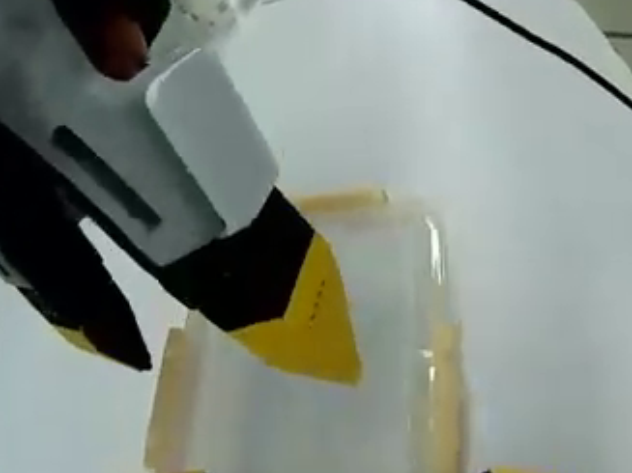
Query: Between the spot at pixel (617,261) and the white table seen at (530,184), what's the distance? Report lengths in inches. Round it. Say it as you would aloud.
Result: Three inches
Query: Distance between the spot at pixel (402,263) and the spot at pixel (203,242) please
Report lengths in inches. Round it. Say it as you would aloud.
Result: Seven inches
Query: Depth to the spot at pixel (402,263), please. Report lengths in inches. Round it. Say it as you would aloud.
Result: Nine inches
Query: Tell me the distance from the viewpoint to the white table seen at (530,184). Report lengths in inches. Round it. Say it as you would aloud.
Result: Nine inches
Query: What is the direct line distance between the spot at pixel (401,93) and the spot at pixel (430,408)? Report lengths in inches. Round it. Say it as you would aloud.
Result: Ten inches
